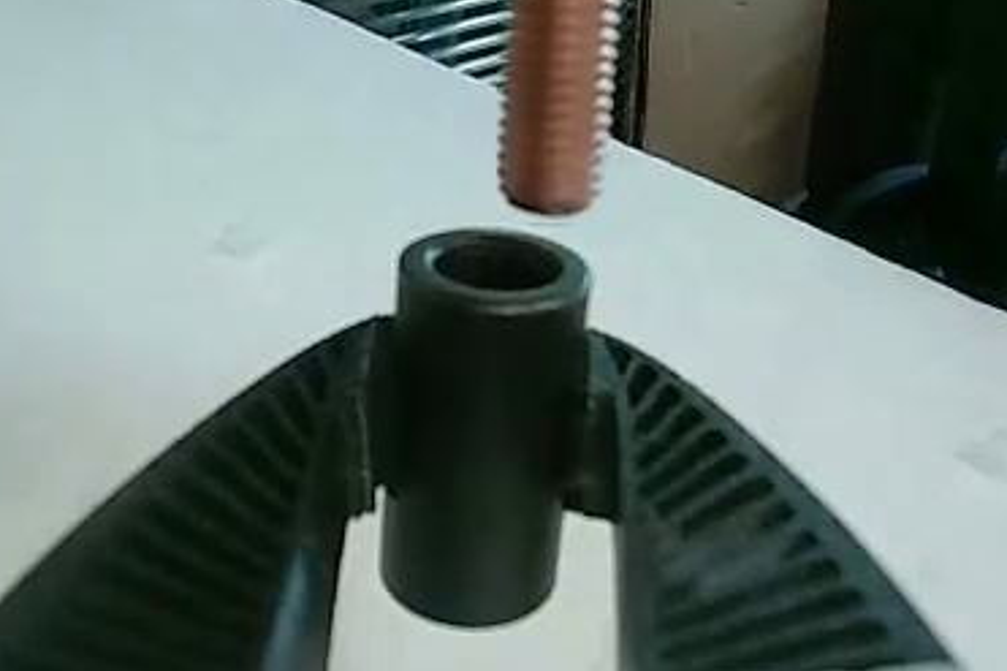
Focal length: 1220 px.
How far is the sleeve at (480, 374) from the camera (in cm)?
13.1
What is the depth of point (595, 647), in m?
0.286
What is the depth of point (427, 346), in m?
0.126
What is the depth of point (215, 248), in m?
0.417
